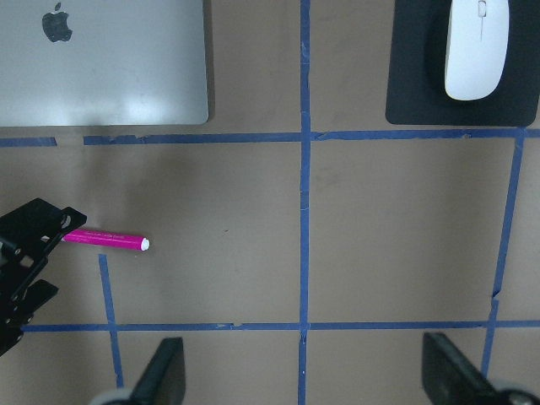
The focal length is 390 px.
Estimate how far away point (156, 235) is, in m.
0.467
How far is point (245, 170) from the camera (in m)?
0.445
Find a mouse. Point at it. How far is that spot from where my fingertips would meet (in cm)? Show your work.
Where the fingertips would meet: at (301, 346), depth ≈ 16.0 cm
Mouse: at (478, 23), depth ≈ 38.0 cm
Forward = object depth - fingertip depth = 38.0 - 16.0 = 22.0 cm
Right of the fingertips ≈ 18.9 cm
Down from the fingertips ≈ -23.3 cm
Total distance = √(forward² + right² + down²) = √(22.0² + 18.9² + (-23.3)²) = 37.2 cm
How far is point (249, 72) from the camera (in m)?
0.417
